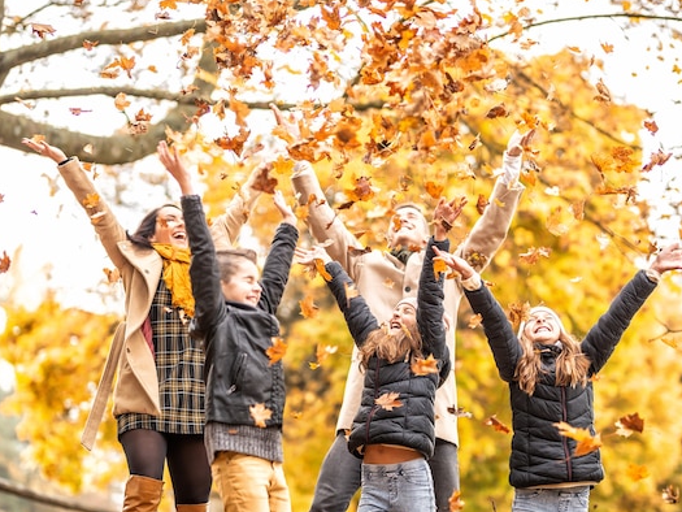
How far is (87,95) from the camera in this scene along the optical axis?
7072mm

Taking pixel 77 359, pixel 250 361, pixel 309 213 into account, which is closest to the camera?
pixel 250 361

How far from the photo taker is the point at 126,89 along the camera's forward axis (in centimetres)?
722

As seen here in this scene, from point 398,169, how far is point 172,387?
7033mm

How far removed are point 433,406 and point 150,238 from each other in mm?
1722

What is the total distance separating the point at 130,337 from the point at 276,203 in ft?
3.13

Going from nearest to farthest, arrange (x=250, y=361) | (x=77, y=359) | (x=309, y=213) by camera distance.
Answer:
(x=250, y=361), (x=309, y=213), (x=77, y=359)

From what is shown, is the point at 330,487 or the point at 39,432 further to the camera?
the point at 39,432

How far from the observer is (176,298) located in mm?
5371

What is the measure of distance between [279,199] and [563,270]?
797 cm

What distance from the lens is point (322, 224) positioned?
5899mm

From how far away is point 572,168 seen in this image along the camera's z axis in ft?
39.5

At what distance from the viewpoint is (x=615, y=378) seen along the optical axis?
16.4m

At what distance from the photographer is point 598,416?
1532 cm

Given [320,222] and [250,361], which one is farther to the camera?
[320,222]

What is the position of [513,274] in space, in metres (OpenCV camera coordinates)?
(1.89, 0.21, 12.00)

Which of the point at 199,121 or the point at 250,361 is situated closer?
the point at 250,361

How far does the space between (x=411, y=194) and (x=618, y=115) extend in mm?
3415

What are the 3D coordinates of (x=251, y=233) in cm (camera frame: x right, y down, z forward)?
(-111, -28, 1358)

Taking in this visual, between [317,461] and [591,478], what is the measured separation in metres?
8.94

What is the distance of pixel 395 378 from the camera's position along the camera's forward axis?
5.04 metres

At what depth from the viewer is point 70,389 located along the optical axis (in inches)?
500

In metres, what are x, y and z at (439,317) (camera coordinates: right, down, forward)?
(0.45, 0.28, 5.02)
